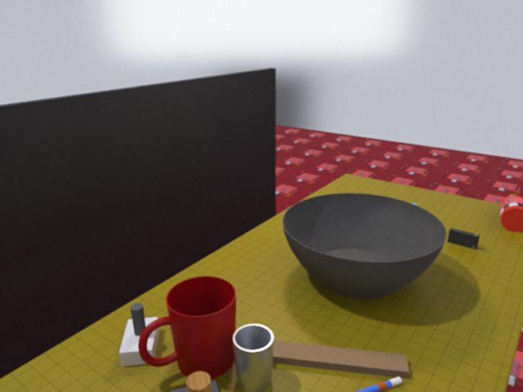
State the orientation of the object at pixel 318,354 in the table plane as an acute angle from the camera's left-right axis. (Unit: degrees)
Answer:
10°
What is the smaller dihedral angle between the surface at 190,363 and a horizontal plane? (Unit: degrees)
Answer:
86°
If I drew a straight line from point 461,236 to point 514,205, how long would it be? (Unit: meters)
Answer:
0.155 m
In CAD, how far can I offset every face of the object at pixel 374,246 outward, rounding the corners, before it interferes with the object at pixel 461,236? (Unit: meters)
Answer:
0.116 m
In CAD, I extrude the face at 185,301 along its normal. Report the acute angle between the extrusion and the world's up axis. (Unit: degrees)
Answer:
87°
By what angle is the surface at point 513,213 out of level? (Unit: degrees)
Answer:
89°
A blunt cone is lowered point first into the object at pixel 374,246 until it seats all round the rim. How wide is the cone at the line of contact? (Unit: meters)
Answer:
0.254 m
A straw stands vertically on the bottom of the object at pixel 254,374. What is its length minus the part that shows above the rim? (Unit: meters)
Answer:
0.056 m
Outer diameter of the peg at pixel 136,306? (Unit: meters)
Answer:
0.016 m
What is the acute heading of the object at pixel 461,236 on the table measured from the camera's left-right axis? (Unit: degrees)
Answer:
38°
